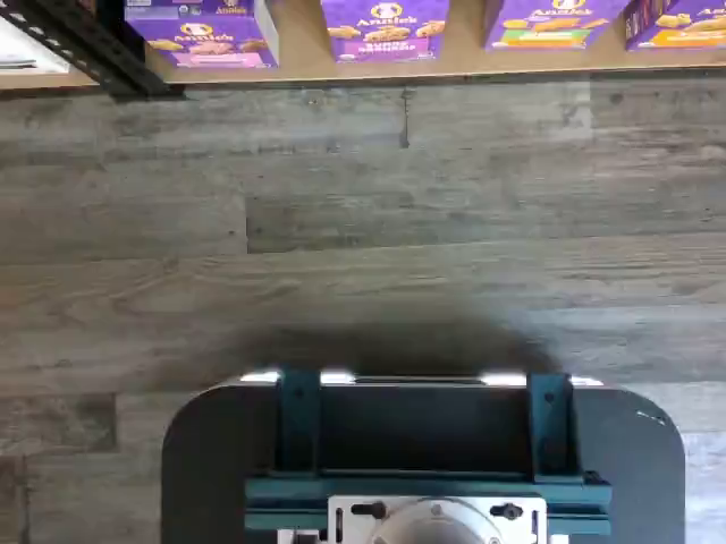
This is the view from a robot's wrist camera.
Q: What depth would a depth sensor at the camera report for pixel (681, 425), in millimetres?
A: ~976mm.
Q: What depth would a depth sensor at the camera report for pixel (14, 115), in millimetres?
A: ~1009mm.
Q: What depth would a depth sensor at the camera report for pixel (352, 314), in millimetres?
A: ~991mm.
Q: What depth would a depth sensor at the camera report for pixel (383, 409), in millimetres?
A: ~660mm.
